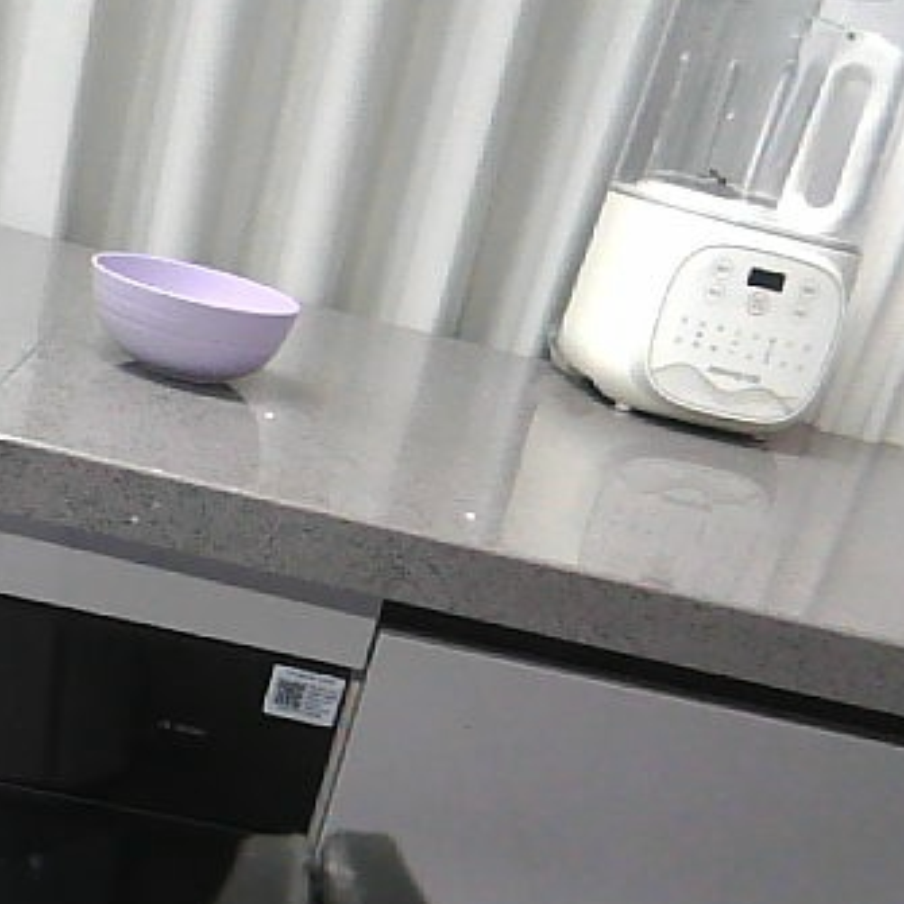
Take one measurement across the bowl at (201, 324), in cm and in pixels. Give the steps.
Real span ≈ 11.7 cm
Opposite edges: (96, 298), (279, 344)
Apparent span = √((279 - 96)² + (344 - 298)²) = 189 px
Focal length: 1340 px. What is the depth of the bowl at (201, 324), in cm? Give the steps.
Depth = focal length · real span / apparent span = 1340 · 11.7 / 189 = 83.0 cm
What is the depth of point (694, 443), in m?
1.094
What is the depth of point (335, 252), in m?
1.281
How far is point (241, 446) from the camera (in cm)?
75.4
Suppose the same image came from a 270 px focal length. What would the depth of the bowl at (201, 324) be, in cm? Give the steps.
Depth = focal length · real span / apparent span = 270 · 11.7 / 189 = 16.7 cm
